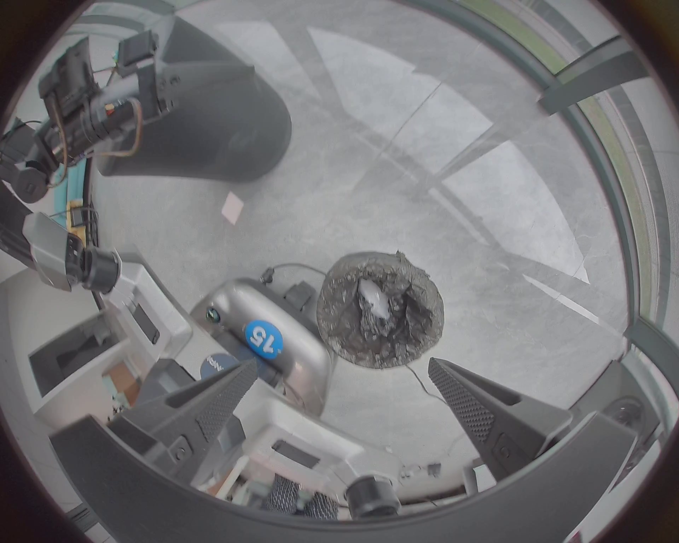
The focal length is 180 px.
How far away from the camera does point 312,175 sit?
0.505m

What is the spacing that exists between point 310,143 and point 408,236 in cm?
40.2

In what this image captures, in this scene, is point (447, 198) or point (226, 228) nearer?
point (447, 198)

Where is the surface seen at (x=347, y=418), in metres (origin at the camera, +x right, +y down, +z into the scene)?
(0.043, 0.738, 0.774)

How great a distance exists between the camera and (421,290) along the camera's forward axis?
0.291 m

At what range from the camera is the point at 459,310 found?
519 millimetres

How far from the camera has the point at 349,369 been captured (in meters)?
0.673

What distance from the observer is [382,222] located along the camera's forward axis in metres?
0.503

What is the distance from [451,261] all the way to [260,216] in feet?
2.052

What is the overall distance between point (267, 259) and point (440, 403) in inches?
37.27

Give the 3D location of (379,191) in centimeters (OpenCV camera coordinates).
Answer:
(11.5, -22.4, 47.9)

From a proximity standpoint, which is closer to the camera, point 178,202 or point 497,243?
point 497,243

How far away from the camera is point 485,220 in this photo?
428 mm

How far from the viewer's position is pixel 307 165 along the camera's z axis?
498 millimetres

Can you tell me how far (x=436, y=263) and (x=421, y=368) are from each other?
410 mm

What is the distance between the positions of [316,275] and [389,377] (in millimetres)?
488

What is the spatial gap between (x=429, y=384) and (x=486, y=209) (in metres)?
0.669

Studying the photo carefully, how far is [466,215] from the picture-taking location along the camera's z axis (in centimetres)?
44.0

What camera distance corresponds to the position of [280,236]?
58.4cm

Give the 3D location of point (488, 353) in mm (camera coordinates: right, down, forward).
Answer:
(559, 303, 531)

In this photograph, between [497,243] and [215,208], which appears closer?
[497,243]
